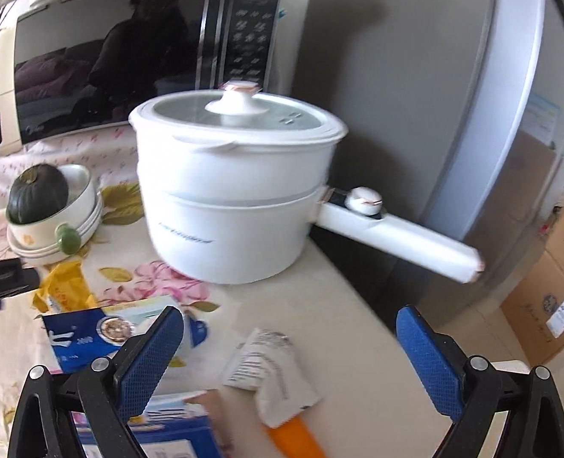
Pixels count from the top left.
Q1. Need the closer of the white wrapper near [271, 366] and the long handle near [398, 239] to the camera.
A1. The white wrapper is closest.

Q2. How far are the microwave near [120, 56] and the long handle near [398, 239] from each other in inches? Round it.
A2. Roughly 18 in.

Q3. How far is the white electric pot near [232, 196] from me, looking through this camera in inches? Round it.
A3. About 9 in from the camera.

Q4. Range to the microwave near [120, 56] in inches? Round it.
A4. It's about 11 in away.

